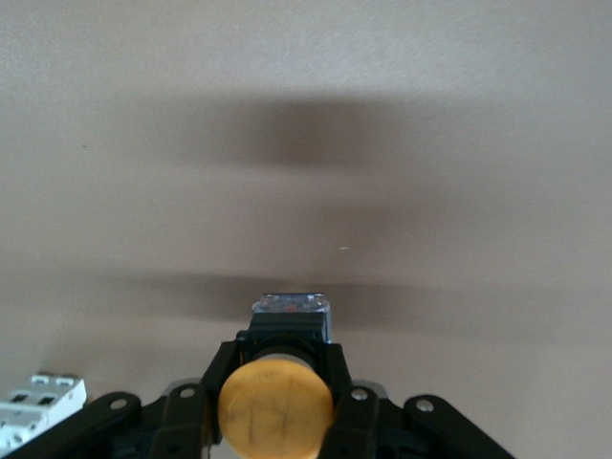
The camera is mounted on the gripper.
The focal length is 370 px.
- Give me the range from the camera to the spot at pixel <404, 74>.
- The depth is 165 millimeters.
- distance the spot at pixel <302, 27> and the spot at pixel <429, 176>
- Estimated: 90 millimeters.
- Depth of the spot at pixel <337, 242> from the viewer?
- Looks like 194 millimeters.
- What's the depth to the spot at pixel <290, 75>?
- The camera is 169 millimeters from the spot at pixel <290, 75>.
- depth of the spot at pixel <302, 27>
- I'd say 162 millimeters.
- Tell me the distance between the camera and the spot at pixel <295, 101>.
- The depth is 173 millimeters.
- Find out if the spot at pixel <496, 35> is farther than 90 millimeters from the camera
- Yes.
- Based on this photo, what's the distance between the spot at pixel <290, 75> and the spot at pixel <496, 35>?
- 91 millimeters or so.
